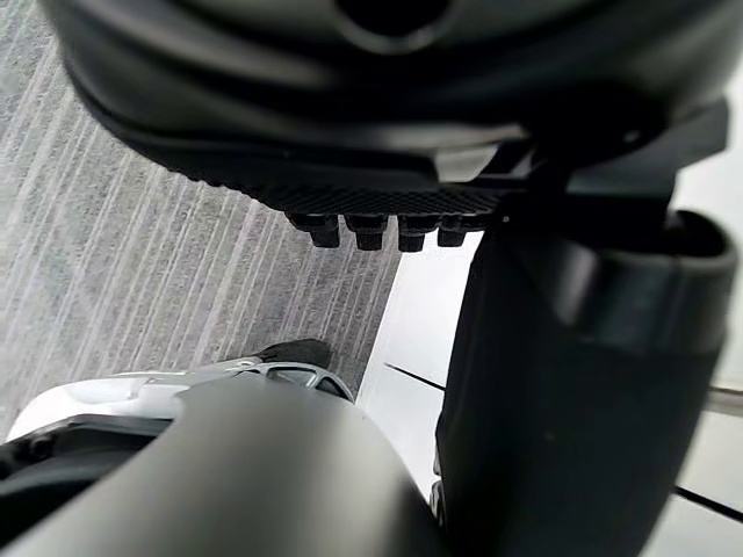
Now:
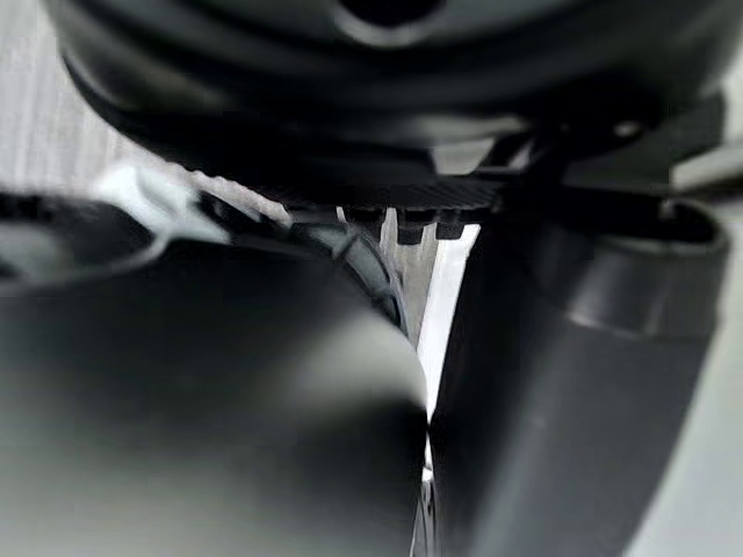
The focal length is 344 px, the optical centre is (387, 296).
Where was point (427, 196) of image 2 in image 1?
on the gripper
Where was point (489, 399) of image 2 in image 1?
on the gripper
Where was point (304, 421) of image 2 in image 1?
out of view
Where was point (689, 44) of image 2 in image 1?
on the gripper
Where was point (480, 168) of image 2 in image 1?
on the gripper
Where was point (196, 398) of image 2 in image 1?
out of view
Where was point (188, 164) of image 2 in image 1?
on the gripper
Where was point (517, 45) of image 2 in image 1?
on the gripper
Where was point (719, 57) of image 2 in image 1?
on the gripper
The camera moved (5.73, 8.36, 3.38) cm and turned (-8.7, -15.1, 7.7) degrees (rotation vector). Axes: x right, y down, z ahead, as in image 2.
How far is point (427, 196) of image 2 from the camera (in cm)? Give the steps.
In image 1: it moves with the camera, so can't triangulate
Estimated depth ≈ 6.4 cm
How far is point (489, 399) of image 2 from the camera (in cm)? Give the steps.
In image 1: it moves with the camera, so can't triangulate
Estimated depth ≈ 4.9 cm
